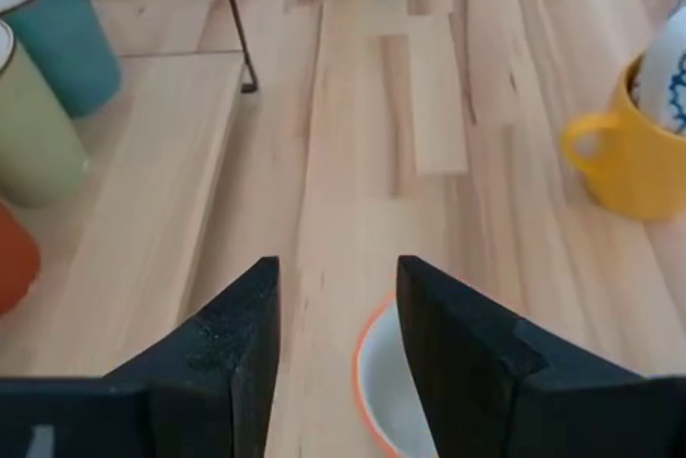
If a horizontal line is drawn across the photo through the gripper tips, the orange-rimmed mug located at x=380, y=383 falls below it.
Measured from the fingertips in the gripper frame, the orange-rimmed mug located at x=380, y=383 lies 4 centimetres right, 17 centimetres down and 16 centimetres forward.
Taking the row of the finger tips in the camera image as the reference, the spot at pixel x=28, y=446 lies below it.
